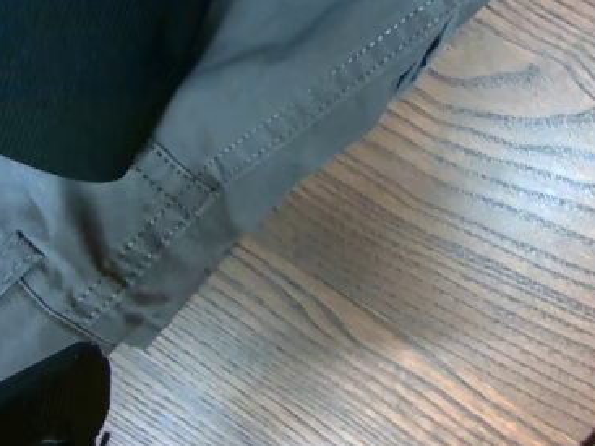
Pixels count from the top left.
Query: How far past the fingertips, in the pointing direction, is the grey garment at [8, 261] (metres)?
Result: 0.054
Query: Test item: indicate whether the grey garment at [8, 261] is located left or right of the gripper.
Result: left
